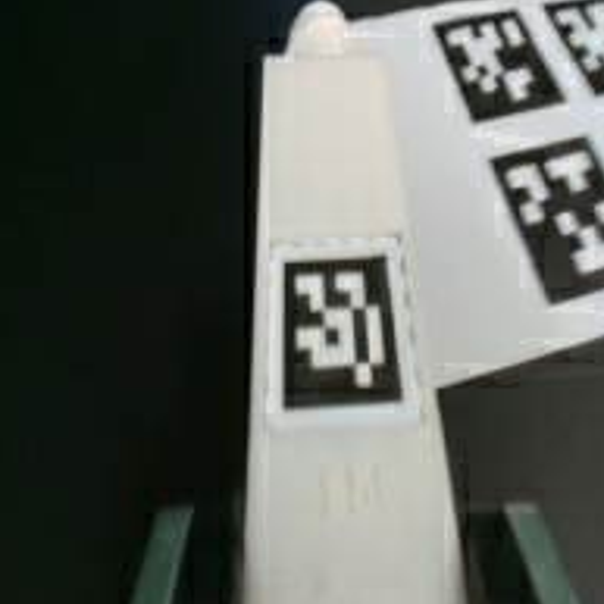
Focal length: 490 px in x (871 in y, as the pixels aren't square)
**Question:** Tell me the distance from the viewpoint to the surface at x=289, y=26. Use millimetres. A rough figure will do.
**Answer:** 247 mm

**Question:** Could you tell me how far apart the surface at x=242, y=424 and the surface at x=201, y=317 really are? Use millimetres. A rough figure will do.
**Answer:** 30 mm

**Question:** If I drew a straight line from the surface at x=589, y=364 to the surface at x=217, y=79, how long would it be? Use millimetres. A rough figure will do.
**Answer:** 167 mm

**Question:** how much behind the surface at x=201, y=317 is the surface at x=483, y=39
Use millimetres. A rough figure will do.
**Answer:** 69 mm

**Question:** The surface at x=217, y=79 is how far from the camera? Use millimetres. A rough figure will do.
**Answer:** 230 mm

